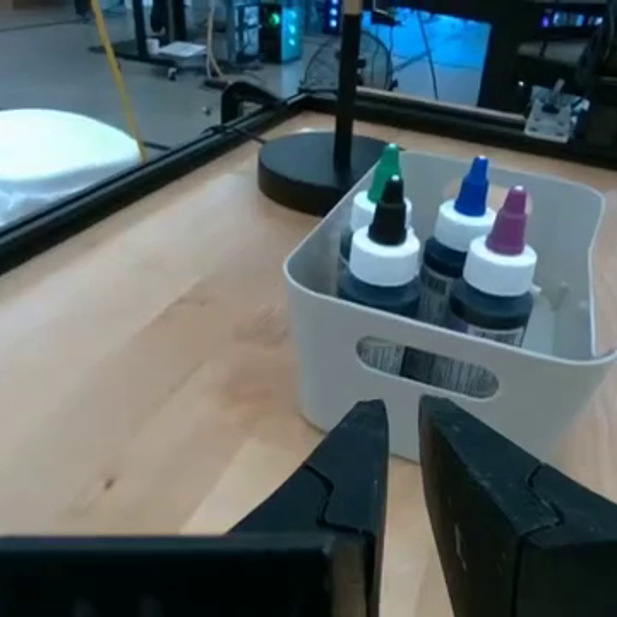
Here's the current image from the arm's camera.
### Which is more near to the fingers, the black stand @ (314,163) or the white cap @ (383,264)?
white cap

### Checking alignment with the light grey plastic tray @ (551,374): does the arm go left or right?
right

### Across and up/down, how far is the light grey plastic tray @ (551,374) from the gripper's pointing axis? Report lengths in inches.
right: 2.5, then down: 1.4

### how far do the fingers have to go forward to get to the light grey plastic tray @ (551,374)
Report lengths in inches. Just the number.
3.4

